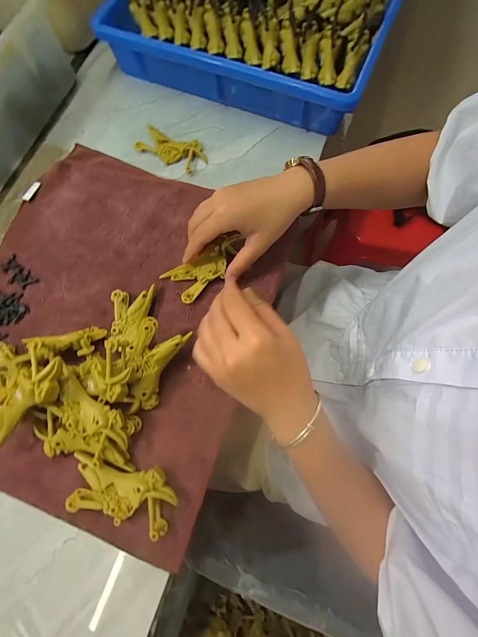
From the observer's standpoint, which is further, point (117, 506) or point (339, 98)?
point (339, 98)

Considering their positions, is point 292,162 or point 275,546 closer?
point 292,162

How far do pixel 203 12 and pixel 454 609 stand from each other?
0.623 m

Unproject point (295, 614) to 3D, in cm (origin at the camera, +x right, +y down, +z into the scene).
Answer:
(6.5, 34.4, 31.8)

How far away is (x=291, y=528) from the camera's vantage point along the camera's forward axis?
47.2cm

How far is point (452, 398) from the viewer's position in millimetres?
178

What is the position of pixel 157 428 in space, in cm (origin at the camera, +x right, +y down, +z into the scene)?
(-8.4, 11.3, 28.3)

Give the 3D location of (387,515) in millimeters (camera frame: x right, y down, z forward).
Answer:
(125, 165, 231)

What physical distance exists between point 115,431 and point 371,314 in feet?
0.939

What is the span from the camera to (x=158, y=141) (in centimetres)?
37.3

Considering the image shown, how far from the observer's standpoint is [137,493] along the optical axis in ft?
0.806

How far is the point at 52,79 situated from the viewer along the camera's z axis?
0.366 m

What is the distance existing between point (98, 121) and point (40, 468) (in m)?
0.453

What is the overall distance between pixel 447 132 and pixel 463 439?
286mm

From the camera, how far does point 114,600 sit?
25.0 centimetres

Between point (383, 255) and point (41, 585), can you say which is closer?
point (41, 585)

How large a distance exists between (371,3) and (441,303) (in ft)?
1.369

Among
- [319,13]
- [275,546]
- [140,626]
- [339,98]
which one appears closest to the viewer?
[140,626]

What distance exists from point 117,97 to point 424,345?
1.687 feet

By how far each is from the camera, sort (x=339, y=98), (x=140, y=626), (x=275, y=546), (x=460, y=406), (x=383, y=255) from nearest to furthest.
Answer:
(x=460, y=406) → (x=140, y=626) → (x=339, y=98) → (x=275, y=546) → (x=383, y=255)

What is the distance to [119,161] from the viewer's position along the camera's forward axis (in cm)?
37.4

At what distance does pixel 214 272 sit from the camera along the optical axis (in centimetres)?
31.4

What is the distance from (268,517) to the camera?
1.575 ft
